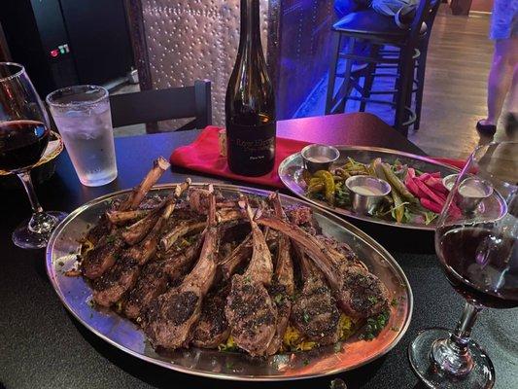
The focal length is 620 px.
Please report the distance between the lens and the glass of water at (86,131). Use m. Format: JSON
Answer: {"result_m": 0.915}
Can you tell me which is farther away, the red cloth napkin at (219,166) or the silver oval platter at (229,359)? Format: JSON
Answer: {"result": "red cloth napkin"}
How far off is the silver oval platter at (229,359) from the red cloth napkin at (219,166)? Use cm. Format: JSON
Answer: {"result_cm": 41.1}
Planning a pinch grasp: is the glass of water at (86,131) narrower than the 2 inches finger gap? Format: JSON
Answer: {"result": false}
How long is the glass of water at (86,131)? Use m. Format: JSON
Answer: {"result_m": 0.152}
